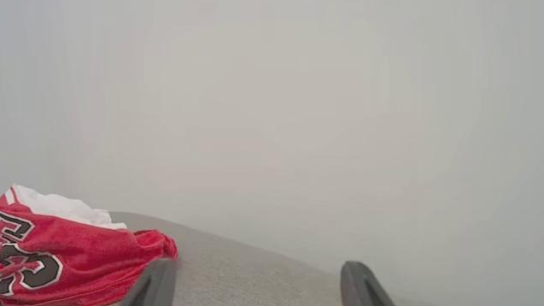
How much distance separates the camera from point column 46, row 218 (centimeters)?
approximately 37.6 centimetres
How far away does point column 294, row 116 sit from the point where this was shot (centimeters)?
approximately 66.0 centimetres
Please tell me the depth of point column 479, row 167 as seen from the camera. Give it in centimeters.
approximately 55.2 centimetres
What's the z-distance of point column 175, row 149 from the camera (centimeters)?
approximately 79.1 centimetres
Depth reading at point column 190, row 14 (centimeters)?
approximately 70.2 centimetres
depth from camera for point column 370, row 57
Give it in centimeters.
approximately 58.4 centimetres
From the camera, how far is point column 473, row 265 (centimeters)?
approximately 57.9 centimetres
